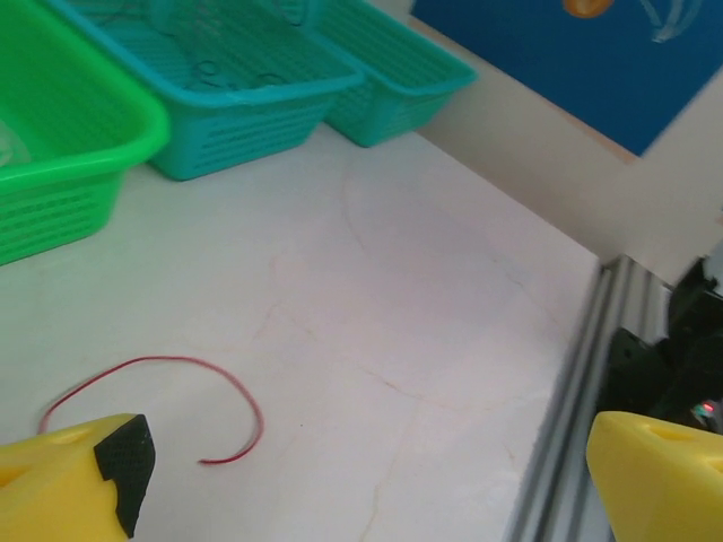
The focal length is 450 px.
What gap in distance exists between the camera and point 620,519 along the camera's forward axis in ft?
0.277

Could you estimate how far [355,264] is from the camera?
1.393 ft

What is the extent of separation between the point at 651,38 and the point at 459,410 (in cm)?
53.9

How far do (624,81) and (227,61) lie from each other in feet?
1.723

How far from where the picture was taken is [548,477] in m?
0.337

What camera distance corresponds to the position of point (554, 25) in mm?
608

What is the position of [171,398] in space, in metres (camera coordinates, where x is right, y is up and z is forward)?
(-0.118, -0.079, 0.273)

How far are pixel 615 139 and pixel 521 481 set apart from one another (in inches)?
20.15

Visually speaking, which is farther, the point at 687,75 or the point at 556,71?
the point at 556,71

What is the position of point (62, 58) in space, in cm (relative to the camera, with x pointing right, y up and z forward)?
(-22.8, 16.2, 33.5)

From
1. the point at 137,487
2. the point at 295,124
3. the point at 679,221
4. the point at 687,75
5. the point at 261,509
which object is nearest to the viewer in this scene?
the point at 137,487

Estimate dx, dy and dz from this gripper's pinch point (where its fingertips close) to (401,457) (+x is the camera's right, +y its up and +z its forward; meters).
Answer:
(0.025, -0.093, 0.209)

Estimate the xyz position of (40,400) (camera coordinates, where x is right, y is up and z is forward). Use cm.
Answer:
(-18.0, -7.3, 24.5)

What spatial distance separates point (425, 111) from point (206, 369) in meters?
0.493

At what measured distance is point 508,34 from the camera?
64.2 centimetres

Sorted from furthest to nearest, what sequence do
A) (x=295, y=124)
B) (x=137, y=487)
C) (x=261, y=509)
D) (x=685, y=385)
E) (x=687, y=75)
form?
(x=687, y=75) > (x=295, y=124) > (x=685, y=385) > (x=261, y=509) > (x=137, y=487)

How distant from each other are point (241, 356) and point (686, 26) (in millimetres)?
638

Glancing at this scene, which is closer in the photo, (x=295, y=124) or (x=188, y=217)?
(x=188, y=217)

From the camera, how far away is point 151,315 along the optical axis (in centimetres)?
30.8

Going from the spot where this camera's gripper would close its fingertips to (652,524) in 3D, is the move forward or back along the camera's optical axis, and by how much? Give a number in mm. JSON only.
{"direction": "back", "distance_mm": 18}

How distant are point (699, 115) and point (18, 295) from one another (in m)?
0.740

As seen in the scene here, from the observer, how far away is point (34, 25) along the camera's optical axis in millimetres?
341

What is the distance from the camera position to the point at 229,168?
0.454 m

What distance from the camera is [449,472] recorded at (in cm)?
30.8

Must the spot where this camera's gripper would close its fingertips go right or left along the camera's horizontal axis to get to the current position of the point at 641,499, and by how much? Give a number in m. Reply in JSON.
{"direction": "right", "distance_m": 0.048}

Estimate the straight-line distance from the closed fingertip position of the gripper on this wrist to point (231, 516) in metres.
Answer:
0.192

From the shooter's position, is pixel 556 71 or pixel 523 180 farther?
pixel 523 180
